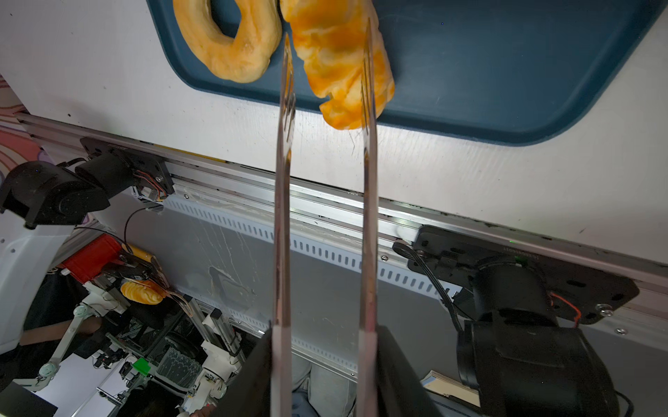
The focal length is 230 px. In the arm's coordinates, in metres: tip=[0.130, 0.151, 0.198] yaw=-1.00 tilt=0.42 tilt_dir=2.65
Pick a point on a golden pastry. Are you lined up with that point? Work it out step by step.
Golden pastry: at (328, 23)
Going straight down, the gripper lands at: (394, 145)
Offset right in the picture ≈ -0.053 m
Offset up in the picture ≈ 0.093 m
Picture right, in the arm's axes = (cos(yaw), sin(yaw)) = (cos(-1.00), sin(-1.00)) = (0.540, -0.841)
Picture up, in the arm's axes = (-sin(yaw), cos(yaw)) = (0.841, 0.540)
Move = offset right × picture right + offset up × picture up = -0.053 × (0.540, -0.841) + 0.093 × (0.841, 0.540) = (0.050, 0.095) m
Goal = tip + move = (0.130, 0.151) + (0.050, 0.095) = (0.180, 0.246) m
Length of the move = √(0.050² + 0.095²) = 0.107 m
Lined up (within 0.02 m)? 0.107 ≥ 0.02, so no
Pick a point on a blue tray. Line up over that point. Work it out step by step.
Blue tray: at (504, 68)
Going straight down, the gripper lands at: (394, 145)
Offset right in the picture ≈ 0.068 m
Offset up in the picture ≈ 0.069 m
Picture right, in the arm's axes = (cos(yaw), sin(yaw)) = (cos(-1.00), sin(-1.00)) = (0.540, -0.841)
Picture up, in the arm's axes = (-sin(yaw), cos(yaw)) = (0.841, 0.540)
Move = offset right × picture right + offset up × picture up = 0.068 × (0.540, -0.841) + 0.069 × (0.841, 0.540) = (0.095, -0.020) m
Goal = tip + move = (0.130, 0.151) + (0.095, -0.020) = (0.225, 0.131) m
Length of the move = √(0.095² + (-0.020)²) = 0.097 m
Lined up before the move (within 0.02 m)? 0.097 ≥ 0.02, so no
